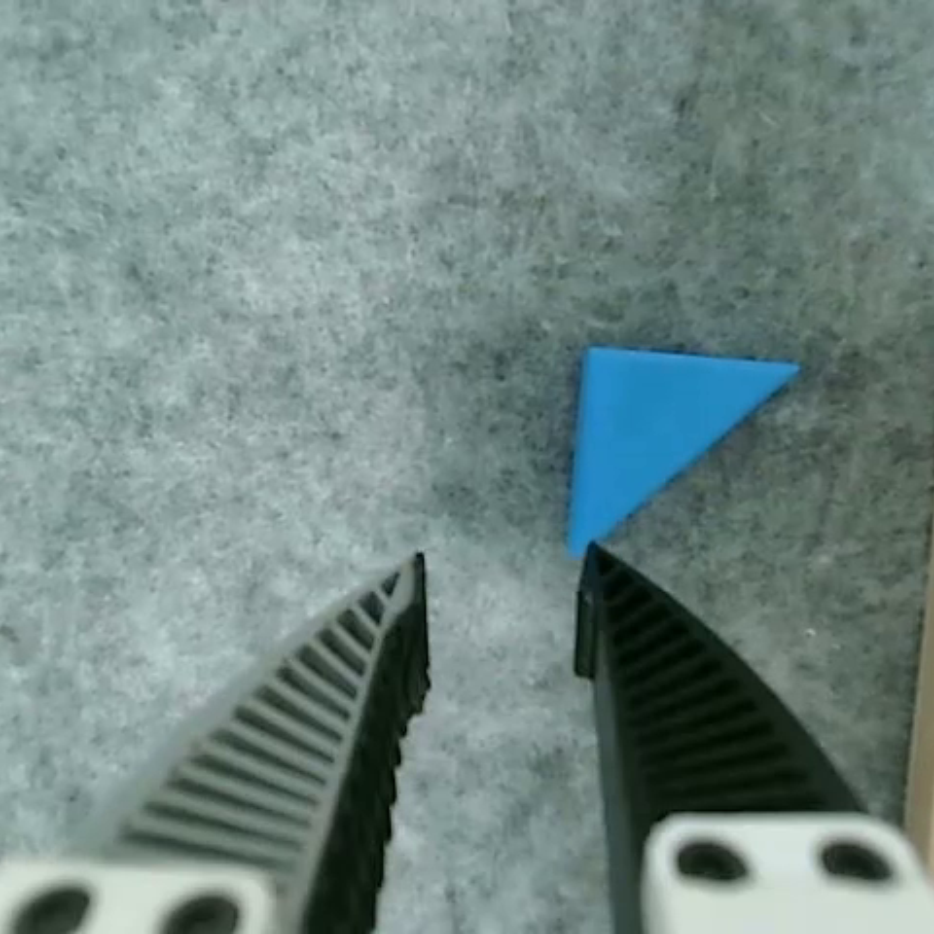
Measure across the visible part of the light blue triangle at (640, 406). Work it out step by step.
Actual span ≈ 2.3 cm
Opposite edges: (589, 346), (688, 464)
Span in pixels = √((688 − 589)² + (464 − 346)²) = 154 px
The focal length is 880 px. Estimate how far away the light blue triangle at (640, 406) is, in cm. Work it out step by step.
Depth = focal length × actual span ÷ span in pixels = 880 × 2.3 ÷ 154 = 13.1 cm
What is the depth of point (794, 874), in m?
0.071
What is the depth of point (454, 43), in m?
0.127
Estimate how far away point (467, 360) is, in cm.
13.4
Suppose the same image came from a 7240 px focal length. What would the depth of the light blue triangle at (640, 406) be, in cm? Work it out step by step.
Depth = focal length × actual span ÷ span in pixels = 7240 × 2.3 ÷ 154 = 108.1 cm
